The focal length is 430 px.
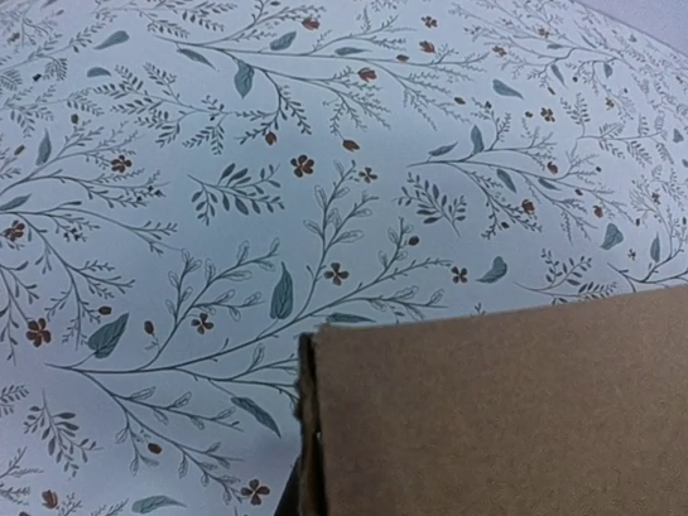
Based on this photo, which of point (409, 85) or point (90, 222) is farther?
point (409, 85)

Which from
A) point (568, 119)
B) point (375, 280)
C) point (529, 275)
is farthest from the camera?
point (568, 119)

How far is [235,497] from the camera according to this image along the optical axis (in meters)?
0.213

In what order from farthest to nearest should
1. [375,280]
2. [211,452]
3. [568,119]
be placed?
[568,119] > [375,280] > [211,452]

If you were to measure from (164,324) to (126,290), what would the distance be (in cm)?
3.3

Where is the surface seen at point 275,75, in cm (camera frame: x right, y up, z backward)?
(-5.2, 14.2, -31.2)

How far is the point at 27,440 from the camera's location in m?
0.196

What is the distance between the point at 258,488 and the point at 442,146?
0.267 m

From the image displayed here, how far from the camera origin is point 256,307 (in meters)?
0.252

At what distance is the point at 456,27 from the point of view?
1.220 ft

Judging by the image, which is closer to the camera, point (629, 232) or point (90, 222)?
point (90, 222)

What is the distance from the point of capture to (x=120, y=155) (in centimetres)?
26.8

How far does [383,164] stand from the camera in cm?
30.0

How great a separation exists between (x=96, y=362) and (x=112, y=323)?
0.086 ft

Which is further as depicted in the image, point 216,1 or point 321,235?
point 216,1

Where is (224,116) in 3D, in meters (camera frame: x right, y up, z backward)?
(-0.086, 0.102, -0.292)

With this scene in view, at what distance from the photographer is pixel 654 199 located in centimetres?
34.8

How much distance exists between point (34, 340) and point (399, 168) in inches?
10.74

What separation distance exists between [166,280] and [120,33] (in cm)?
23.3

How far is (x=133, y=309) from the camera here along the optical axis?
0.237 meters

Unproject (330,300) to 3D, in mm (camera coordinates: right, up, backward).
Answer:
(-8, -26, -261)

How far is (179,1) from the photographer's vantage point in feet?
1.070

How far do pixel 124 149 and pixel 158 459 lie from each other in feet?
0.678
